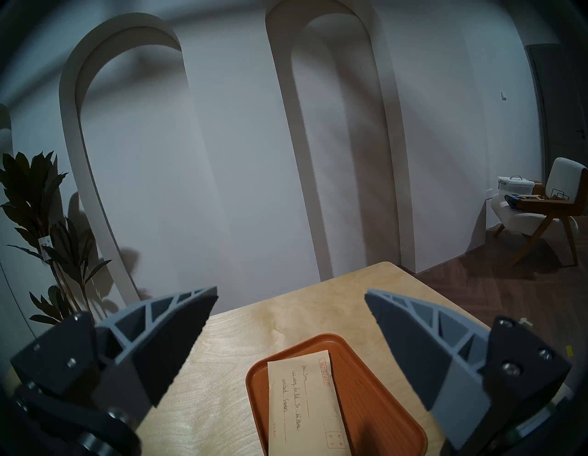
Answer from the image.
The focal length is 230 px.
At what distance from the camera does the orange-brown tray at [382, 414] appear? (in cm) The orange-brown tray at [382, 414] sits about 23.6 centimetres away.
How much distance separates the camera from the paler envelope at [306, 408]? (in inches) Approximately 9.8 inches.
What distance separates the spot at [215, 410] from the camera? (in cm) 28.8 centimetres from the camera.
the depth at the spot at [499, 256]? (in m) Estimated at 1.665 metres.
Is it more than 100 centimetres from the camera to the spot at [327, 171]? Yes
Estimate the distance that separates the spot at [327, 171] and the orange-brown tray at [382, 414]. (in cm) approx 154.0 centimetres
